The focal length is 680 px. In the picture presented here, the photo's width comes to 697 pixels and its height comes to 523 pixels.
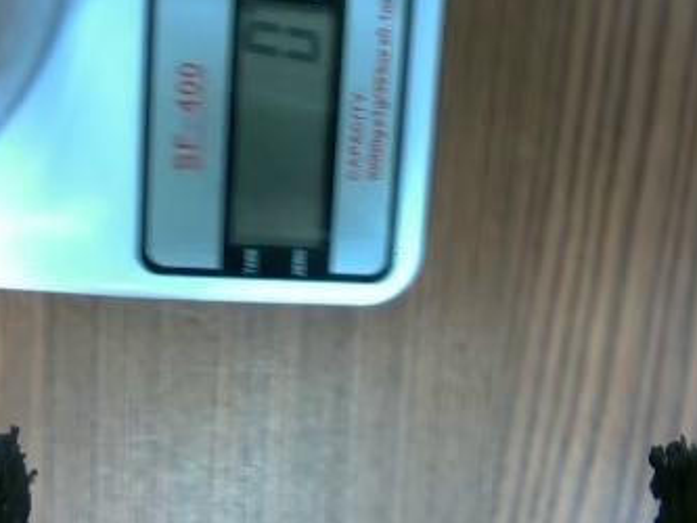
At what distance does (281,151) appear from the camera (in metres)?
0.145

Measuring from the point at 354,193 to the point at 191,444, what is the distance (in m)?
0.080

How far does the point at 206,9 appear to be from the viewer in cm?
13.8

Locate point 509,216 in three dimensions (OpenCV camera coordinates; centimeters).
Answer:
(4.0, -1.1, 16.8)

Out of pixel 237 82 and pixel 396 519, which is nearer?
pixel 237 82

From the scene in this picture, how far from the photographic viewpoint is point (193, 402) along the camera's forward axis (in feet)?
0.574

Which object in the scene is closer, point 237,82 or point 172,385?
point 237,82

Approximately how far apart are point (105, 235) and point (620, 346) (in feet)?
0.420

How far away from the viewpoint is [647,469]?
0.592ft

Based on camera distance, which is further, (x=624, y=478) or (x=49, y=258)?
(x=624, y=478)

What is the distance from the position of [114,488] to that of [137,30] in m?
0.115

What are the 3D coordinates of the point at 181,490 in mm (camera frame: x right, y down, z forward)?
(-43, 59, 179)

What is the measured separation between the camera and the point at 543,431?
0.583ft

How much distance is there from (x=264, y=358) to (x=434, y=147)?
0.068m

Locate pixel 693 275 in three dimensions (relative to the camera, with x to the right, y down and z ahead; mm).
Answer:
(88, 3, 171)

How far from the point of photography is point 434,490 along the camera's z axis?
18.0 cm

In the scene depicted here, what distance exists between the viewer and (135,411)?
0.175m

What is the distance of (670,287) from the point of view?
17.2cm

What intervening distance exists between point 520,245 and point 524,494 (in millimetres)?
67

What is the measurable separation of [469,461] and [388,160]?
84 millimetres

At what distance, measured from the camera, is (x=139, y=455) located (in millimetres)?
177
